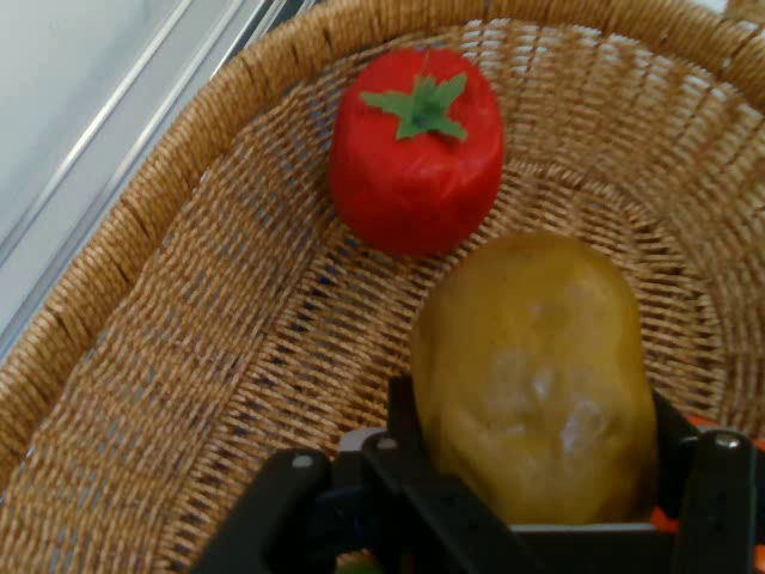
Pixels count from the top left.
Input: Grasp planning: width of the red tomato?
a: 4.6 centimetres
b: 9.3 centimetres
c: 6.5 centimetres
d: 3.2 centimetres
Output: c
Input: For the yellow-brown potato and the red tomato, whose distance to the camera is larger?
a: the yellow-brown potato
b: the red tomato
Output: b
